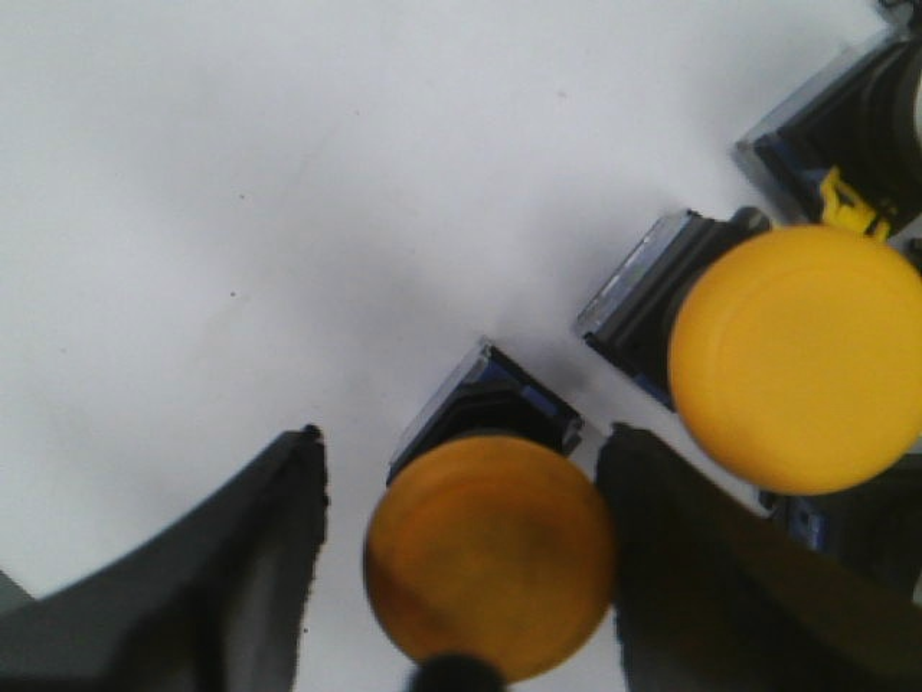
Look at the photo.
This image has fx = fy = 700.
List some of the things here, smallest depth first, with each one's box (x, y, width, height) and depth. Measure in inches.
1. yellow round disc: [670, 226, 252, 268]; 3.9 in
2. yellow round disc: [364, 437, 251, 245]; 4.1 in
3. yellow plastic connector: [820, 167, 72, 75]; 5.4 in

